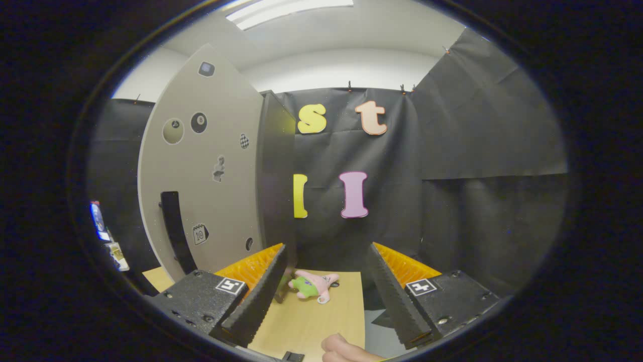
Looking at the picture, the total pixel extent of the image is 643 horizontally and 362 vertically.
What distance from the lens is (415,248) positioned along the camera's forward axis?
77.8 cm

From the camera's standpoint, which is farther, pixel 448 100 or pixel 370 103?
pixel 370 103

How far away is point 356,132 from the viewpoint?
3.046ft

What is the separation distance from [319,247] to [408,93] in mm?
1327

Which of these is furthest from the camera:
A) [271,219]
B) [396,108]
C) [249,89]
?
[396,108]

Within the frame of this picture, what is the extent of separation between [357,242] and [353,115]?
90.1cm

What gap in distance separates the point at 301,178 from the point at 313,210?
24.7 cm

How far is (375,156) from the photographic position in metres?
0.885

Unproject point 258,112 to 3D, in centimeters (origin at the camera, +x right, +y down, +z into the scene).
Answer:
(-22.8, -27.0, 46.3)

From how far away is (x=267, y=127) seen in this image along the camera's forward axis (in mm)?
503

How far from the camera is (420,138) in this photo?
0.762 m

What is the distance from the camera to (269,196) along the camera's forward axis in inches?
21.64

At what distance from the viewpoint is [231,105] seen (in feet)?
1.071

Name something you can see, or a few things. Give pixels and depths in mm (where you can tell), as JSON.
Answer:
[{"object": "light wooden table", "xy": [312, 321]}, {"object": "black cloth wall", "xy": [452, 201], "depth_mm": 542}, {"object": "black vertical handle", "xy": [173, 231]}]

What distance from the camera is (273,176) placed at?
0.578m

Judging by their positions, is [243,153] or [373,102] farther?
[373,102]

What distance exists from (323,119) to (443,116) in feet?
2.444

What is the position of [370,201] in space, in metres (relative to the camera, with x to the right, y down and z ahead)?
(0.251, 0.124, 0.891)
